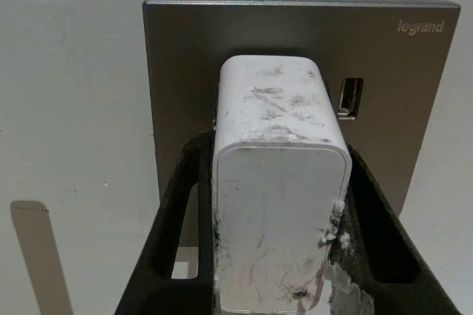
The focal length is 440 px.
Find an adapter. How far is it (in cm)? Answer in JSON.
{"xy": [277, 189], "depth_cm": 9.8}
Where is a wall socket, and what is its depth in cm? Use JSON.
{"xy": [303, 29], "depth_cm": 12.5}
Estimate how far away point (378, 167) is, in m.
0.152
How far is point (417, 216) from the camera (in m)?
0.171
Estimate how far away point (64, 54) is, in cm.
13.7
